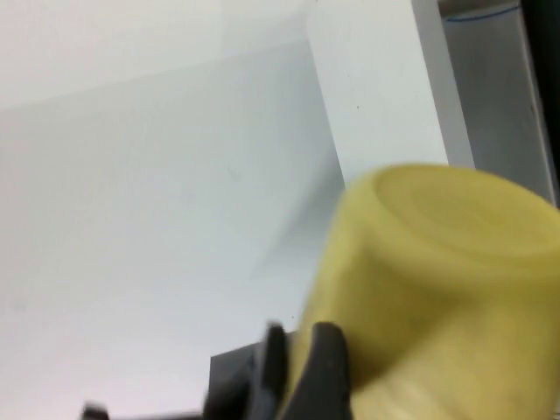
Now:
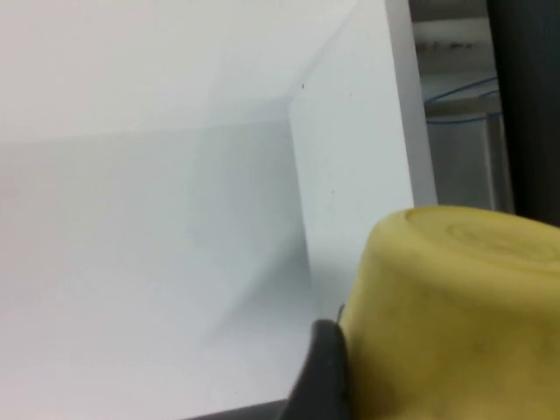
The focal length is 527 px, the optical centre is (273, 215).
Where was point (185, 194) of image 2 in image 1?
[214, 132]
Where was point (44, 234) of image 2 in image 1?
[88, 188]
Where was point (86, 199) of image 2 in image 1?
[121, 150]
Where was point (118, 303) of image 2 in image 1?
[167, 244]
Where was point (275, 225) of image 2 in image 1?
[307, 151]
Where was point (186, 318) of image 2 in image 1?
[234, 252]
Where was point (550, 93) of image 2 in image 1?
out of view
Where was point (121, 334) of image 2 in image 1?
[175, 273]
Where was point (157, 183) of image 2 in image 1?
[185, 124]
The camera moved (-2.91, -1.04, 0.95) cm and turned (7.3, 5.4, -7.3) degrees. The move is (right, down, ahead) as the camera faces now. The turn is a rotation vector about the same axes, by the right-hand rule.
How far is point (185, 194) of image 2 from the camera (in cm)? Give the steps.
Match in image 1: (214, 132)
Lens distortion: small
Without the rotation = (214, 132) rotated by (-7.3, -5.4, 7.3) degrees = (171, 189)
Parallax in x = 171 - 185 = -14 px
Pixels from centre = 171 - 273 = -102 px
Depth = (focal length * move right - pixels from centre * move ahead) / parallax = (527 * (-2.91) - (-102) * 0.95) / (-14) = (-1533.57 - (-96.9)) / (-14) = -1436.67 / (-14) = 102.6 cm
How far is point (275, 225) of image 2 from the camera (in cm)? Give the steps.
Match in image 1: (307, 151)
Lens distortion: small
Without the rotation = (307, 151) rotated by (-7.3, -5.4, 7.3) degrees = (261, 220)
Parallax in x = 261 - 275 = -14 px
Pixels from centre = 261 - 273 = -12 px
Depth = (focal length * move right - pixels from centre * move ahead) / parallax = (527 * (-2.91) - (-12) * 0.95) / (-14) = (-1533.57 - (-11.4)) / (-14) = -1522.17 / (-14) = 108.7 cm
